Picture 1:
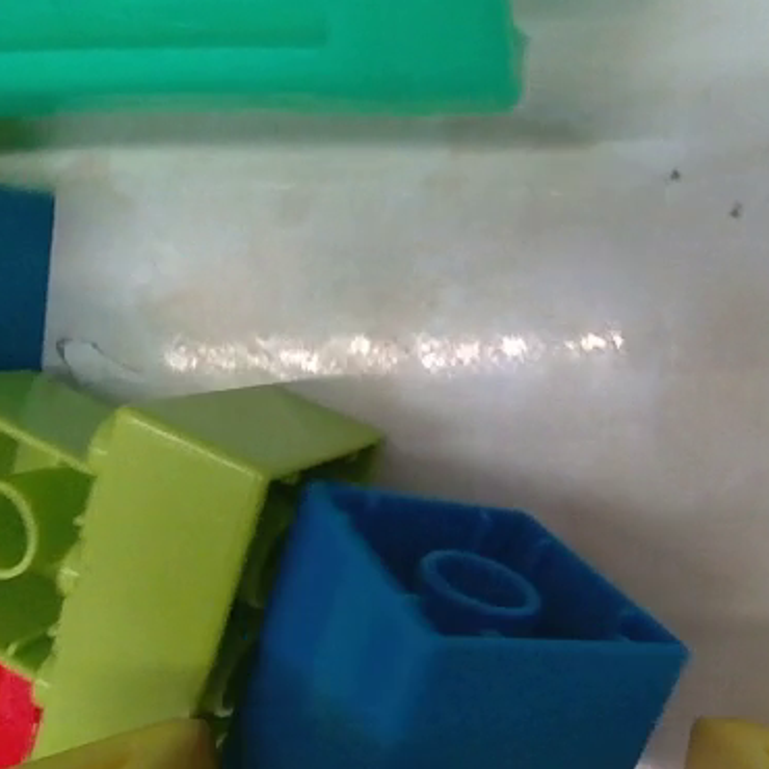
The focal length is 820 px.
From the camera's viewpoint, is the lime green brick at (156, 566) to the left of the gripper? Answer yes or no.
Yes.
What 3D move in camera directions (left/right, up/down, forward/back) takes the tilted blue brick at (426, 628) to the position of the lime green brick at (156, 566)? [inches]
Left 1.2 inches, up 0.1 inches and forward 0.7 inches.
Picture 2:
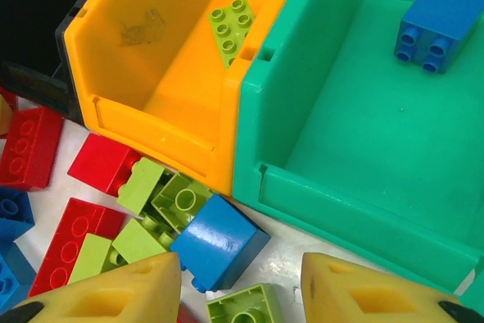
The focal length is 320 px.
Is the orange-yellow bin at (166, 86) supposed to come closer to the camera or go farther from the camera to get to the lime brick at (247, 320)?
Closer.
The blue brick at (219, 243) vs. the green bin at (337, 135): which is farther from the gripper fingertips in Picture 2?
The green bin.
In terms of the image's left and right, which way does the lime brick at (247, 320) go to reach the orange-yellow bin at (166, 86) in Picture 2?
Left.
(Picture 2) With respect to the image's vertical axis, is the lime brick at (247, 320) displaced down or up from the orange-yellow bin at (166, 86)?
Down.
